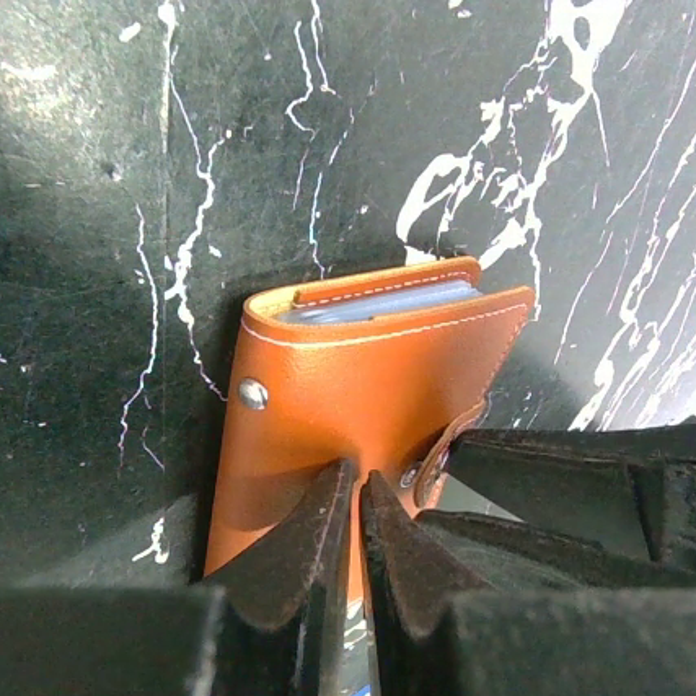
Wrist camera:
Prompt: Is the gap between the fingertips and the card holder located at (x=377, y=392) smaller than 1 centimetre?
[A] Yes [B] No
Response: B

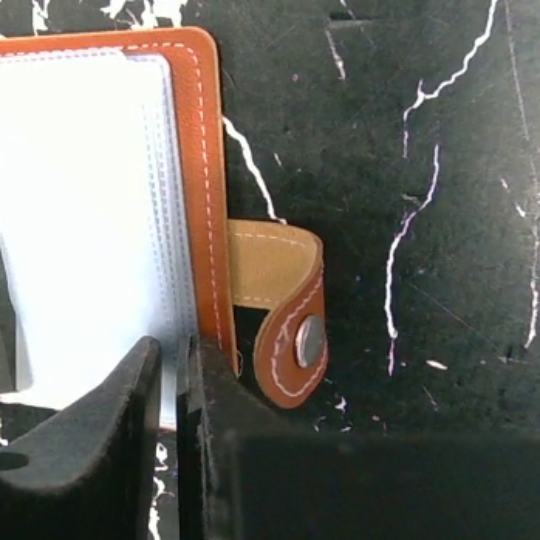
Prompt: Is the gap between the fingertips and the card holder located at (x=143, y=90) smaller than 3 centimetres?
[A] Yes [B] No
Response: B

